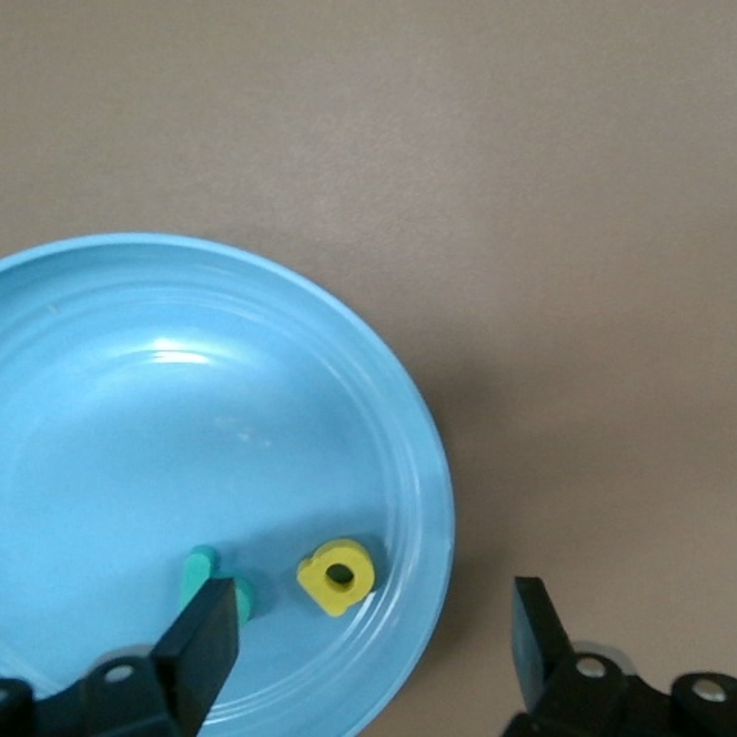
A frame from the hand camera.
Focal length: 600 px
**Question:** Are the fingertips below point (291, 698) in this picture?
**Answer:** No

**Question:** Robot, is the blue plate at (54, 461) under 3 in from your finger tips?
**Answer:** No

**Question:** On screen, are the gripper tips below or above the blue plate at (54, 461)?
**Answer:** Below

